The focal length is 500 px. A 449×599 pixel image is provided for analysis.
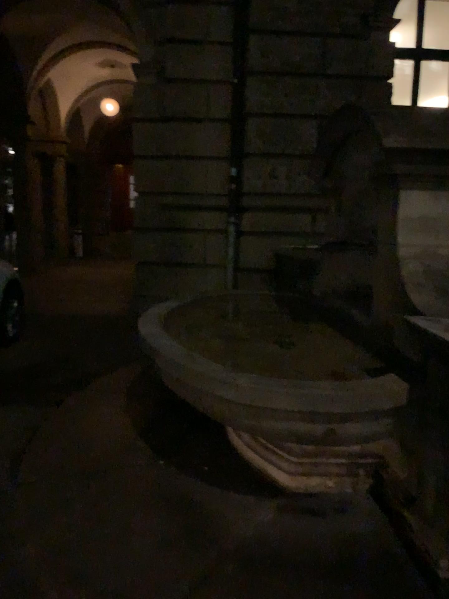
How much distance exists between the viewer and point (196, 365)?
2.39 metres

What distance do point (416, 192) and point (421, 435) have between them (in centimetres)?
126

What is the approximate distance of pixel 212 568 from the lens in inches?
84.7

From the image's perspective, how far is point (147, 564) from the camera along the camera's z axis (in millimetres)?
2164

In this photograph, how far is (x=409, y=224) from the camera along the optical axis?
2748mm

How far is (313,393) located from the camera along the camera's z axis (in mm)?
2053

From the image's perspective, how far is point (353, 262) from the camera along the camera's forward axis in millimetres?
3627

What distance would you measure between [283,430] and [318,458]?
2.38 ft

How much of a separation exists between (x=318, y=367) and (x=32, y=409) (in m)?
2.28

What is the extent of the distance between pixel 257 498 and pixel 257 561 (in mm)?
479

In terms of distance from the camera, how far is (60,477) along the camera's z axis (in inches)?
111

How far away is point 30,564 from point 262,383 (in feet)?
4.07

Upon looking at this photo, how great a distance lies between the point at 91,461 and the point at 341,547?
1.52m

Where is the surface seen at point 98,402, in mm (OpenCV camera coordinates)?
(-989, 864, 3957)

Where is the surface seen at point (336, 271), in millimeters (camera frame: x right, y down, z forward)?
(909, -172, 4027)

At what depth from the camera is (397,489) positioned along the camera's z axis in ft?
8.74

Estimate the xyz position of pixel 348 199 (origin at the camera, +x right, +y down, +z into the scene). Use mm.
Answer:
(945, -711, 3797)

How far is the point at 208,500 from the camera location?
2.64 metres
